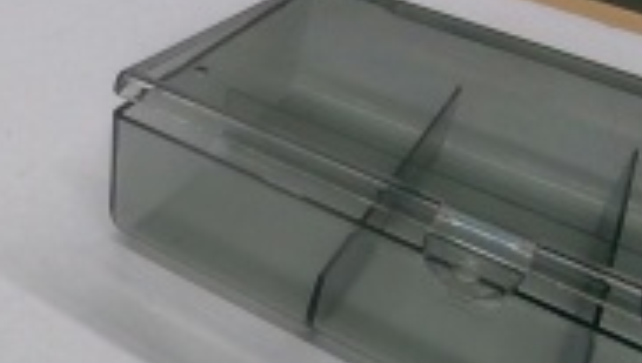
The photo places the point at (x=107, y=322) at a depth of seven inches.
The camera is separated from the point at (x=446, y=68) by ten inches.
From the lens, the point at (x=329, y=357) is about eight inches away.
Depth-wise, of the point at (x=19, y=308) and the point at (x=481, y=72), the nearer is the point at (x=19, y=308).
Measured from the camera, the point at (x=139, y=188) is eight inches away.
